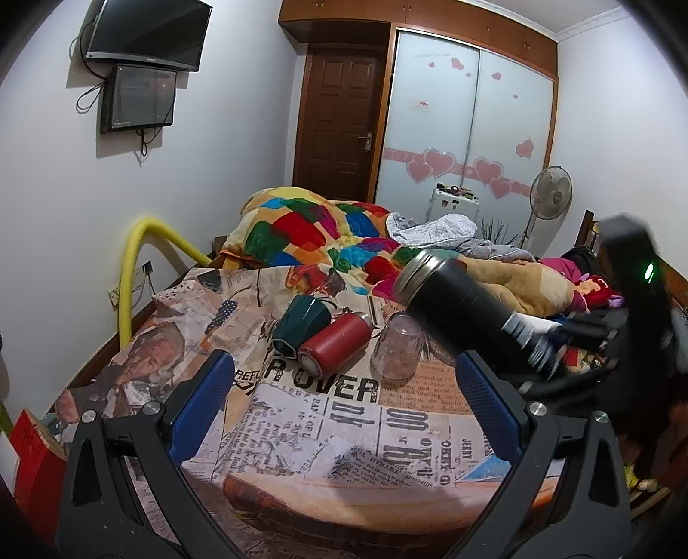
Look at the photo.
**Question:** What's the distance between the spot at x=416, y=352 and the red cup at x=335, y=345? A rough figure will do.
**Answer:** 5 inches.

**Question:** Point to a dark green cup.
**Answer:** x=302, y=326

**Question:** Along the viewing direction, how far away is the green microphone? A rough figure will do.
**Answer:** I don't see a green microphone.

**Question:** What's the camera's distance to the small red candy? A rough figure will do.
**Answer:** This photo doesn't show any small red candy.

